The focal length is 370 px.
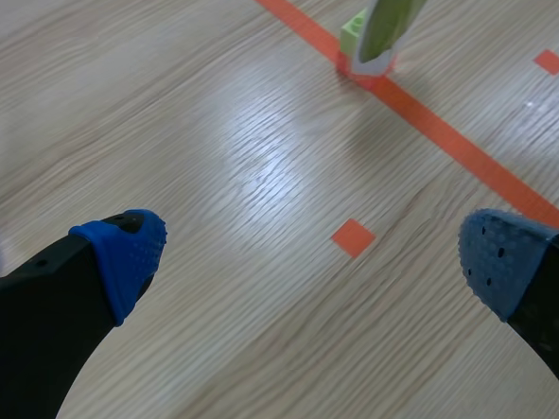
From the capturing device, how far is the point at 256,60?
28.7 cm

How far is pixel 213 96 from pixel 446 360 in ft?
0.756

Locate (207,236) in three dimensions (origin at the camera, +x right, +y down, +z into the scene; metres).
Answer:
(-0.045, 0.017, 0.234)

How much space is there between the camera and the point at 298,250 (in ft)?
0.747

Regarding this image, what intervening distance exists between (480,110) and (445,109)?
2.5 centimetres

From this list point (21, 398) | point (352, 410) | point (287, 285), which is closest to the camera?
point (21, 398)

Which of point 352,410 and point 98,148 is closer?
point 352,410

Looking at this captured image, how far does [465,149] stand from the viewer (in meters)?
0.248

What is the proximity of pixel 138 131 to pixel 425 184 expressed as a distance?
0.201 meters

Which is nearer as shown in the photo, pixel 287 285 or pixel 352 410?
pixel 352 410

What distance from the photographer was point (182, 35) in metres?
0.300

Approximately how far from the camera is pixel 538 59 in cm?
27.5

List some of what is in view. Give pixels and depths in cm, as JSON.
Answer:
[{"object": "light wooden desk", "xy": [214, 118], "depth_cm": 26.7}, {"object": "small orange-red tape square", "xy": [353, 238], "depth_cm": 22.9}]

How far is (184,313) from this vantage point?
217 mm

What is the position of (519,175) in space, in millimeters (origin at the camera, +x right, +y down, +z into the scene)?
(157, -22, 239)

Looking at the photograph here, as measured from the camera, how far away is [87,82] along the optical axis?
0.938ft

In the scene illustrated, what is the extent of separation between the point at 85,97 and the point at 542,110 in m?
0.333

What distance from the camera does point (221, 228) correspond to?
0.773 ft
